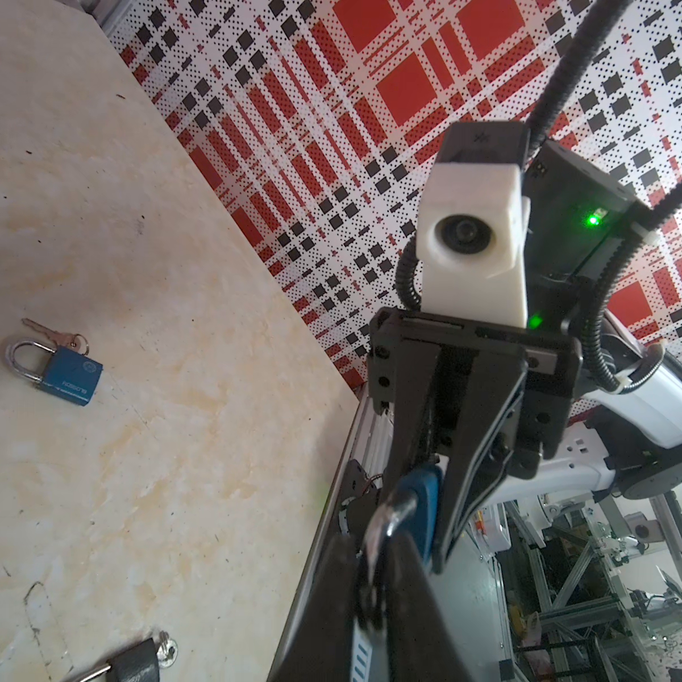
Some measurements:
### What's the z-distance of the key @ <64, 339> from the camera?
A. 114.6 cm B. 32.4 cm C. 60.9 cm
B.

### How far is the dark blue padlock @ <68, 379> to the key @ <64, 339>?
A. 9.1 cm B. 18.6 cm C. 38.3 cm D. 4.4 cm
D.

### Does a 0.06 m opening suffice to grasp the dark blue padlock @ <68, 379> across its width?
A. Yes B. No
A.

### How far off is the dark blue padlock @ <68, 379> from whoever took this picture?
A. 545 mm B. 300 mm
B.

